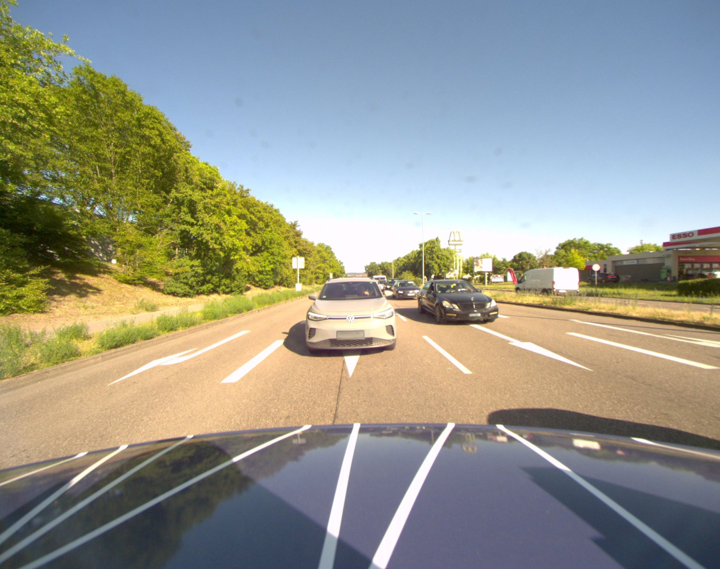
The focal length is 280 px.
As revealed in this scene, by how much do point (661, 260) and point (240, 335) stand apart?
54.4 m

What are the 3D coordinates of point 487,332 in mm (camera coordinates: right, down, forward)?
(3771, 1436, 8303)

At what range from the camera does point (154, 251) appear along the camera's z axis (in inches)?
721

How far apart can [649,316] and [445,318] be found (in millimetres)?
6605

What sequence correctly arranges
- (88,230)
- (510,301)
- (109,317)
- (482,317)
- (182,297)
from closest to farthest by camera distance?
1. (482,317)
2. (109,317)
3. (88,230)
4. (510,301)
5. (182,297)

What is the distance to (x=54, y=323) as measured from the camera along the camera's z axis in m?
9.11

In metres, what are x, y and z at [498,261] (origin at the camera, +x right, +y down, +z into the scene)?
(33.20, -5.47, 67.15)

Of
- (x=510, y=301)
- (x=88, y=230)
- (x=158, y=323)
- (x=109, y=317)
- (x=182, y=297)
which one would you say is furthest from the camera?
(x=182, y=297)

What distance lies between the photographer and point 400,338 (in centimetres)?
790

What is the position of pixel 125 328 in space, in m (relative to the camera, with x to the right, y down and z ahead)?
(-6.29, 1.19, 7.42)

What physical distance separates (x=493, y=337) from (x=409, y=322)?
345 centimetres

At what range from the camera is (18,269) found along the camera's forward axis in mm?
8940

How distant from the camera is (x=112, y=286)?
46.5 ft

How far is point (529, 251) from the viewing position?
66.9m

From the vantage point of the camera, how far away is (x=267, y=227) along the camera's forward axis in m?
36.3

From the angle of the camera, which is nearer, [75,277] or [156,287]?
[75,277]

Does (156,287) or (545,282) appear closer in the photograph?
(156,287)

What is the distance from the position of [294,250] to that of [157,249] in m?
23.9

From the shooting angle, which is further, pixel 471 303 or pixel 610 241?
pixel 610 241

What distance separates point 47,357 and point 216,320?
575 cm

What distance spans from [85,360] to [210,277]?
13792mm

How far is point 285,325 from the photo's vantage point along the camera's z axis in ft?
35.5

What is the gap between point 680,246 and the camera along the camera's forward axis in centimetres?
3609
